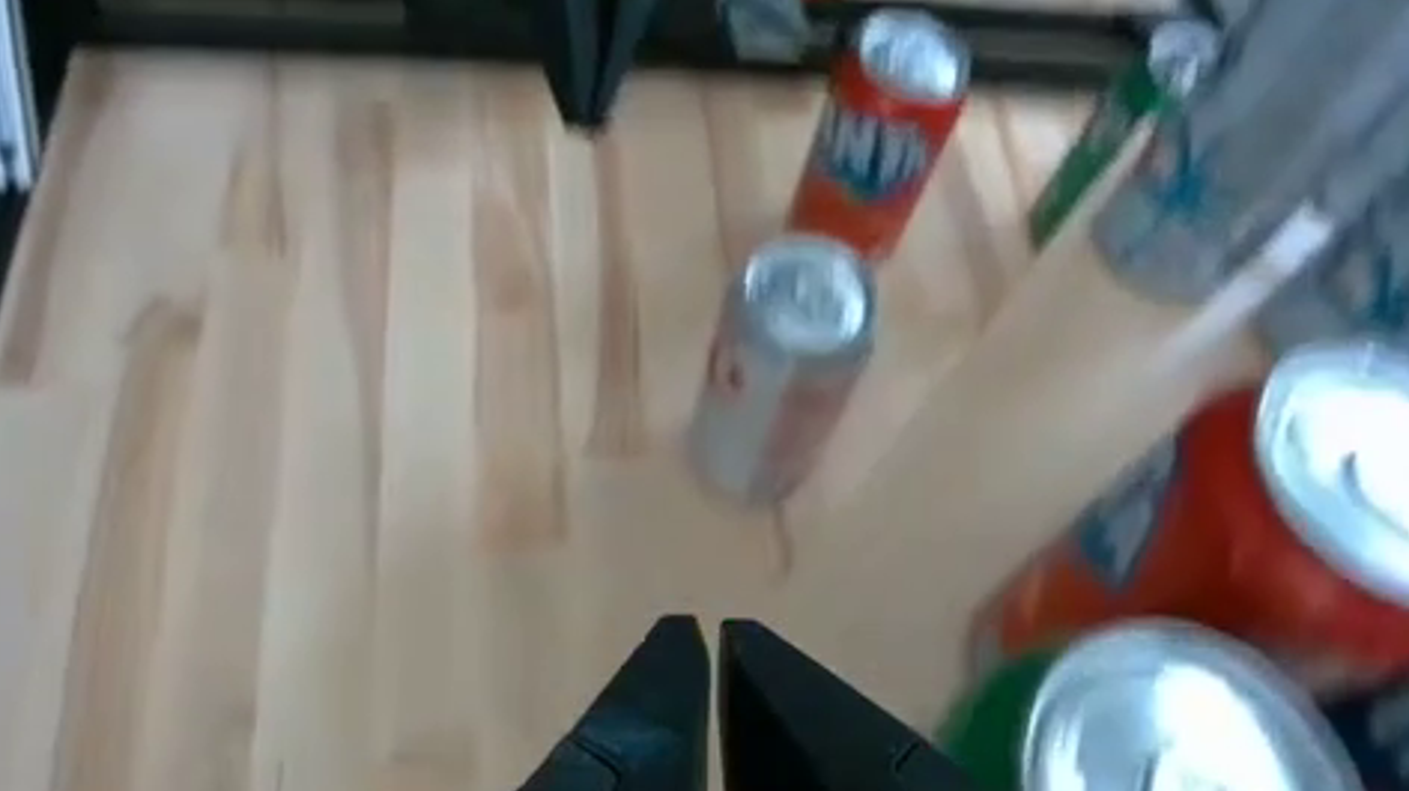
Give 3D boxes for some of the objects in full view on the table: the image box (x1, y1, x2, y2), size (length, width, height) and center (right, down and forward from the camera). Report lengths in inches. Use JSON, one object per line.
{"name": "silver soda can", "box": [687, 233, 875, 504], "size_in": [2.4, 2.3, 4.8], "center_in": [1.1, 0.0, 17.1]}

